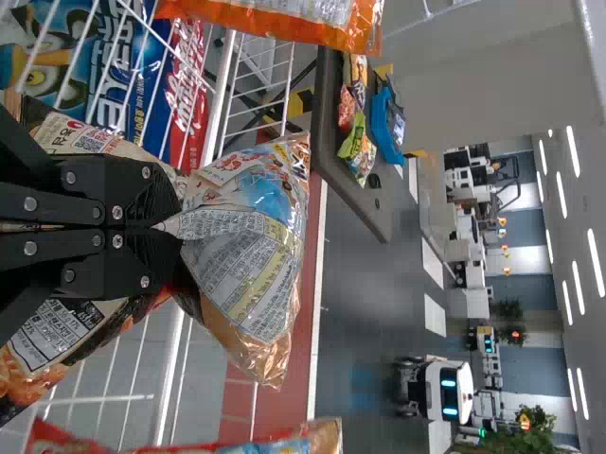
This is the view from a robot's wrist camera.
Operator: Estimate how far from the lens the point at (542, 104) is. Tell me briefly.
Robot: The distance between the lens and the point at (542, 104) is 1.82 meters.
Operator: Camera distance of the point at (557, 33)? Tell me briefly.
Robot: The estimated depth of the point at (557, 33) from the camera is 1.51 meters.
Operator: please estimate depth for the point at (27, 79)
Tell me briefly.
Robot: From the lens, the point at (27, 79) is about 0.37 meters away.
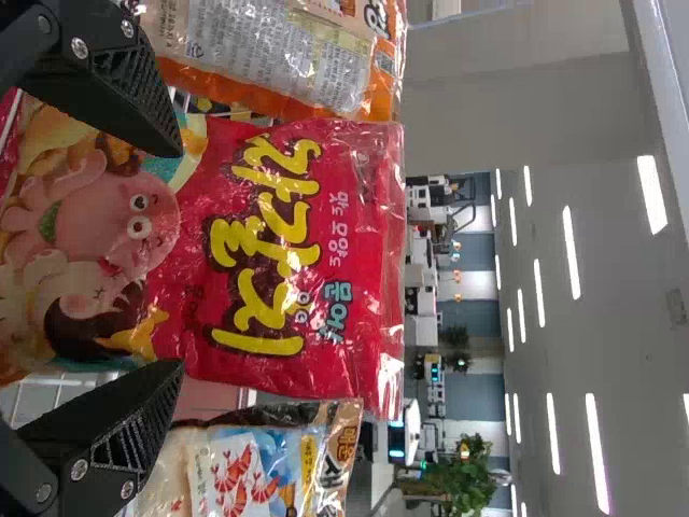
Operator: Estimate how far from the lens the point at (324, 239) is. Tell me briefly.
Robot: The distance between the lens and the point at (324, 239) is 0.21 meters.
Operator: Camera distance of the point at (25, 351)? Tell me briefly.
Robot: The estimated depth of the point at (25, 351) from the camera is 0.18 meters.
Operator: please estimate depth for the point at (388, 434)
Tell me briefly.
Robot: From the lens, the point at (388, 434) is about 3.96 meters away.
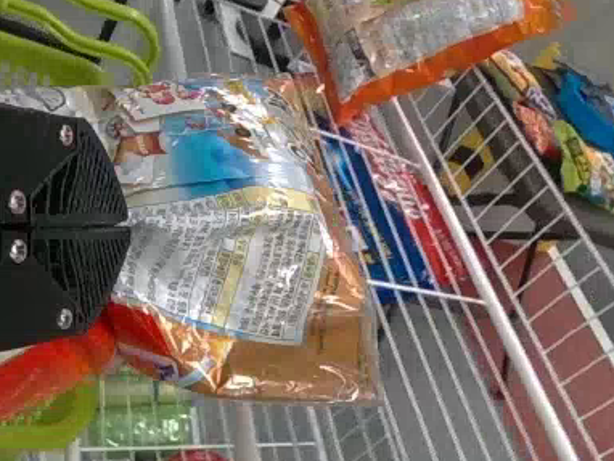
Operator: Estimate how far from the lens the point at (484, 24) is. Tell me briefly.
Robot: The distance between the lens and the point at (484, 24) is 0.52 meters.
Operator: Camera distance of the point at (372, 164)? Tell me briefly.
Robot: The estimated depth of the point at (372, 164) from the camera is 0.59 meters.
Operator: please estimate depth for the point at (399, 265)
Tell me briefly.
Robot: From the lens, the point at (399, 265) is about 0.53 meters away.
